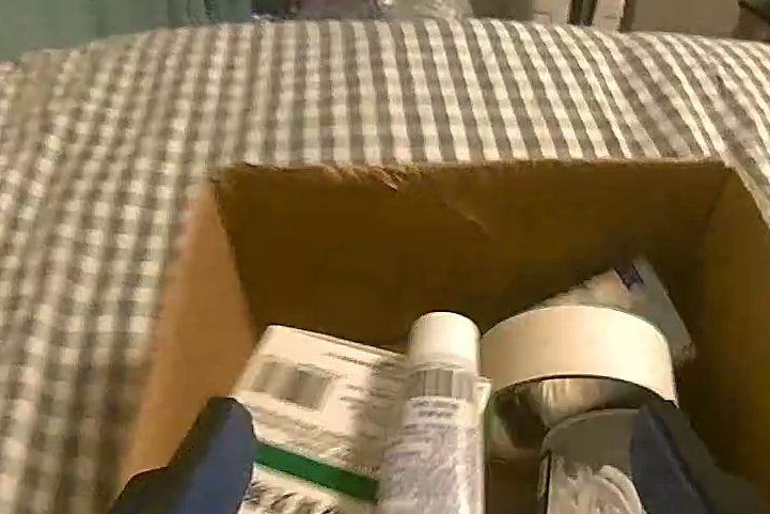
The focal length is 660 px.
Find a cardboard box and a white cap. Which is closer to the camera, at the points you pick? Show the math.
Cardboard box: at (344, 252), depth ~ 26.6 cm
White cap: at (439, 335), depth ~ 18.5 cm
Depths: 18.5 < 26.6
Answer: white cap
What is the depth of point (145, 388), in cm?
17.2
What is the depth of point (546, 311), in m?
0.236
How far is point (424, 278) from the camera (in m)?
0.278
